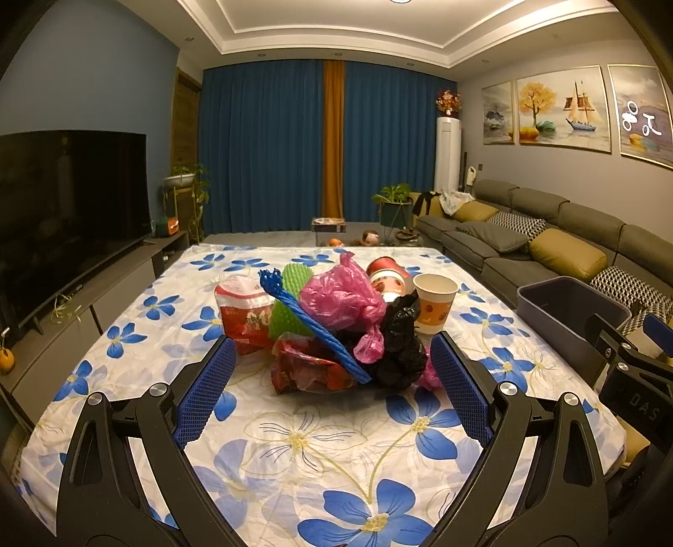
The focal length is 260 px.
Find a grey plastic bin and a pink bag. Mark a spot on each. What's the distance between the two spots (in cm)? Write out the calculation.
Grey plastic bin: pixel (547, 318), depth ≈ 31.4 cm
Pink bag: pixel (340, 297), depth ≈ 27.4 cm
Offset across the image ≈ 36.1 cm
Depth offset = 31.4 − 27.4 = 4.0 cm
Distance = √(offset across the image² + depth offset²) = √(36.1² + 4.0²) = 36.3 cm
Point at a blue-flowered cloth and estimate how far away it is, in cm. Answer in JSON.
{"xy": [358, 468], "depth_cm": 17.8}
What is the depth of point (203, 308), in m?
0.418
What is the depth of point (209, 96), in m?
2.580
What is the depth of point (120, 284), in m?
1.078
